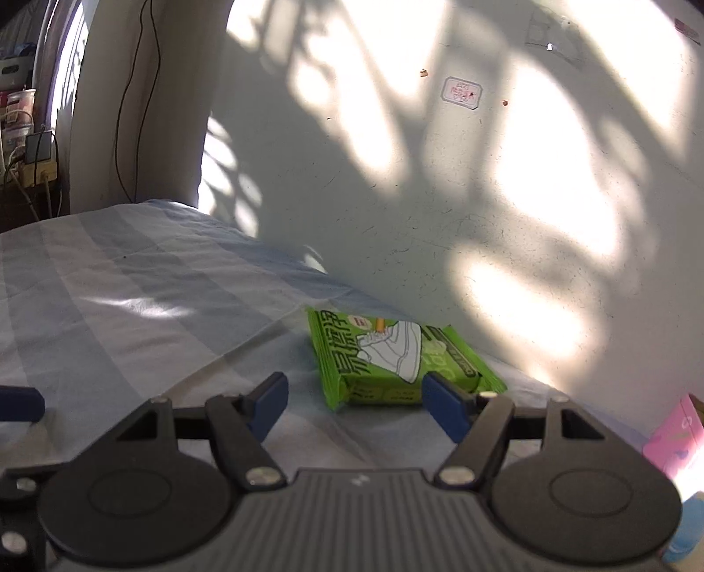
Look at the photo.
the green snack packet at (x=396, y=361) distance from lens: 201 mm
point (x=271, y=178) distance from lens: 355 mm
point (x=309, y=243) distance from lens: 360 mm
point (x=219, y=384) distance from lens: 173 mm
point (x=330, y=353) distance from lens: 190 mm
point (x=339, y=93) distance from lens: 280 mm
